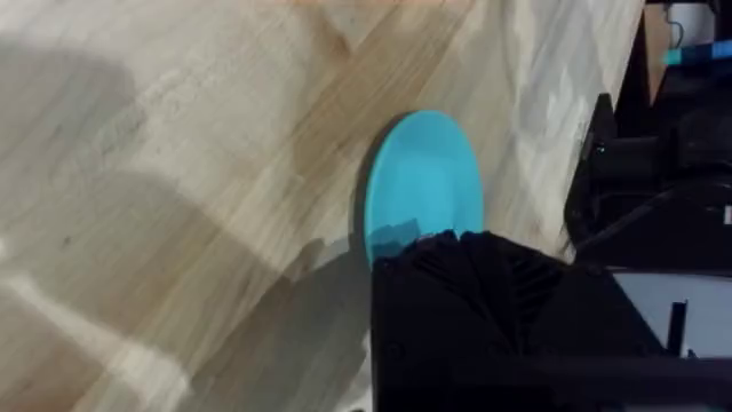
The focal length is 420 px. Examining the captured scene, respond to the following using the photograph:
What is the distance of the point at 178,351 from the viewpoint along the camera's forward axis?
13.7 cm

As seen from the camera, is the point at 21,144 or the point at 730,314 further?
the point at 730,314

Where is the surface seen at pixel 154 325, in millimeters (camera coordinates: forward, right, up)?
(131, -66, -36)

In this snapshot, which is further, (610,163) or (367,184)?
(610,163)

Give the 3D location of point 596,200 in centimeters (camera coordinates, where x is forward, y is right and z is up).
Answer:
(45.8, 25.7, 1.0)

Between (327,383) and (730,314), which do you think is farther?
(730,314)

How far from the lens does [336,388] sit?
19.3cm

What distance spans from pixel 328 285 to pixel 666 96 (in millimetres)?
2467

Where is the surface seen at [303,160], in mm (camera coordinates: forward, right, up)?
(173, -25, 21)

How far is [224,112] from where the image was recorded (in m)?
0.15

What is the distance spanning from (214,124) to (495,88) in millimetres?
225

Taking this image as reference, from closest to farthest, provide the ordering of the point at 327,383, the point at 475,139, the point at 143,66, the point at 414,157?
the point at 143,66 → the point at 327,383 → the point at 414,157 → the point at 475,139

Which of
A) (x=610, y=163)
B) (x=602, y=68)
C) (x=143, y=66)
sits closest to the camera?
(x=143, y=66)

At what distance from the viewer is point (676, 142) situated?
1.349 feet

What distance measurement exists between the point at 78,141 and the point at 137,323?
0.06m

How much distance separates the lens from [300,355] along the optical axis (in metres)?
0.18

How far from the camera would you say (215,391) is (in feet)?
0.48

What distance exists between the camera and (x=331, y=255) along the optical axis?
0.19 meters

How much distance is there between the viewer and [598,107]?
20.05 inches

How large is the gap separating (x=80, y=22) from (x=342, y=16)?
106mm

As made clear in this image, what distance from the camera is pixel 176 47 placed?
132mm

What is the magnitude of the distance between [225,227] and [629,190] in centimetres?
44.3
